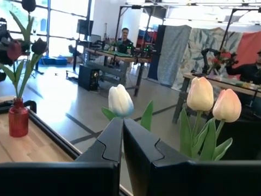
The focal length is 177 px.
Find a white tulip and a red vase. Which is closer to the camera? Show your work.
White tulip: pixel (120, 101), depth ≈ 22.4 cm
Red vase: pixel (19, 117), depth ≈ 56.4 cm
Comparison: 22.4 < 56.4
Closer: white tulip
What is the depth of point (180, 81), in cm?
502.1
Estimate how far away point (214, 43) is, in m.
4.371
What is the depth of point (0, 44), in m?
0.483
